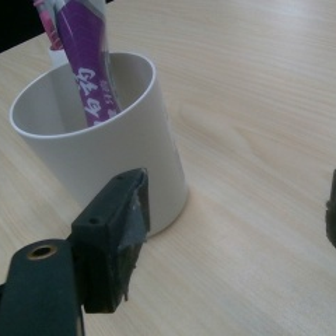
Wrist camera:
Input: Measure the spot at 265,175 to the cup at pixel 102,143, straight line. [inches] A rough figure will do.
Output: ~5 in.
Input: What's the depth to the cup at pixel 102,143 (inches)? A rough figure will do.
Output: ~6 in.
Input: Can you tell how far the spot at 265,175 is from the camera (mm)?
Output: ~216 mm.
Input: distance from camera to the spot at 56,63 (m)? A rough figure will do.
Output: ~0.20 m.
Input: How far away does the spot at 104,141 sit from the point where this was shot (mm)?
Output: ~144 mm.
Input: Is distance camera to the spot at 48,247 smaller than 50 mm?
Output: No.
